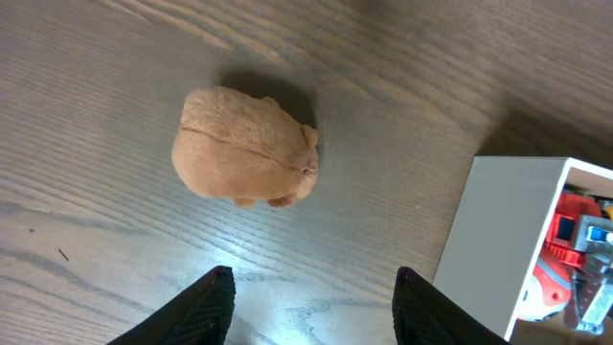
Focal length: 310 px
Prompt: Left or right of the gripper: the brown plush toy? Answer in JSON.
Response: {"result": "left"}

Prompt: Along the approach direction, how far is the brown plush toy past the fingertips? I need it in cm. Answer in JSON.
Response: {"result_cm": 11.0}

